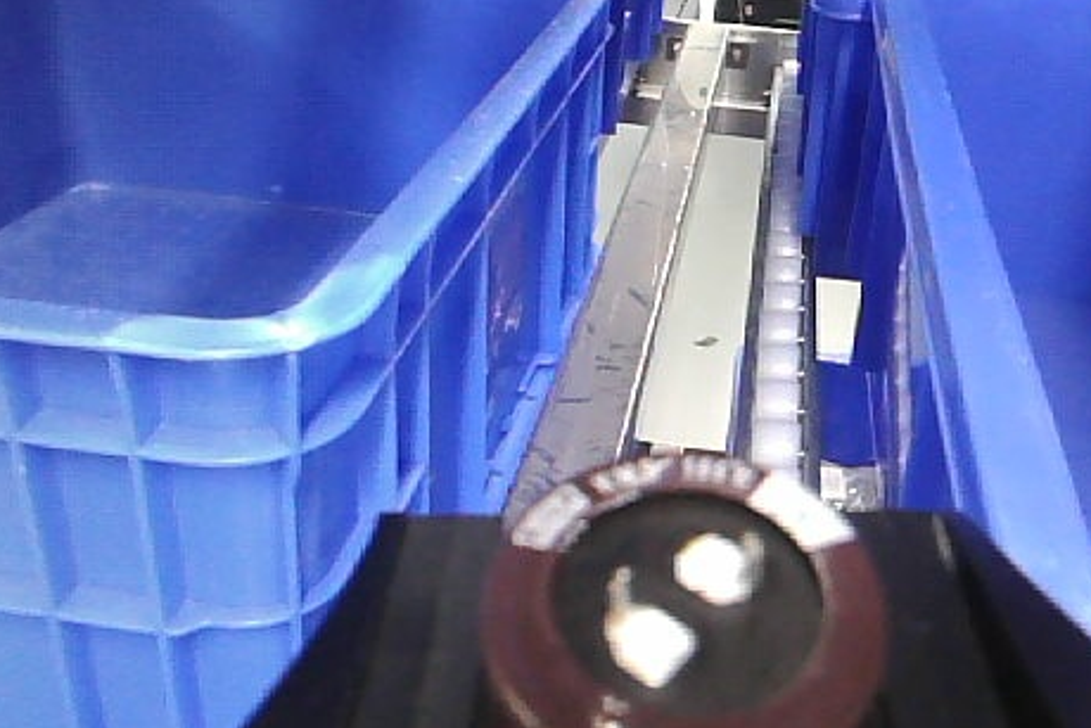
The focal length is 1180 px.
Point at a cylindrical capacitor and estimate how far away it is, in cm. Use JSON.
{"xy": [686, 612], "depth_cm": 8.5}
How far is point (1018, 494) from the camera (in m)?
0.21
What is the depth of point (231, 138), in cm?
65.4
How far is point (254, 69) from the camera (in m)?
0.63
